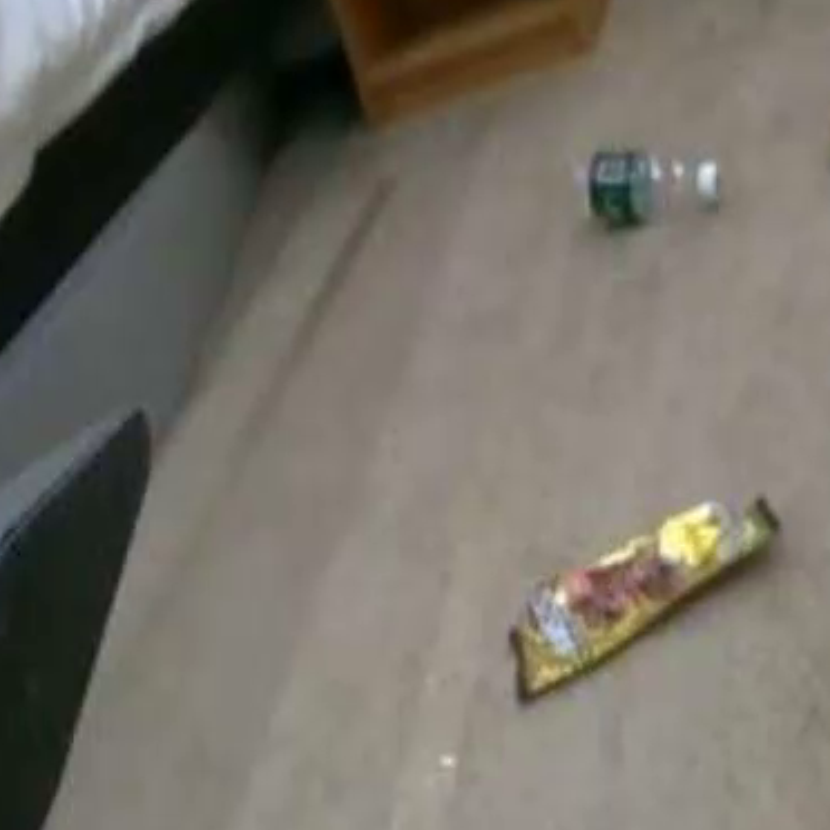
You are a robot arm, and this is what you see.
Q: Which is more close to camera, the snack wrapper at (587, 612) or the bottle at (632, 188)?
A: snack wrapper
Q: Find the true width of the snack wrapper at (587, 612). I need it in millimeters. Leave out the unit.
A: 60
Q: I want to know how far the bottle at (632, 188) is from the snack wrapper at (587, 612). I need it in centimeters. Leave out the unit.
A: 50.4
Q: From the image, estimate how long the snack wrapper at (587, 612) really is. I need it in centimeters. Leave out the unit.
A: 20.4
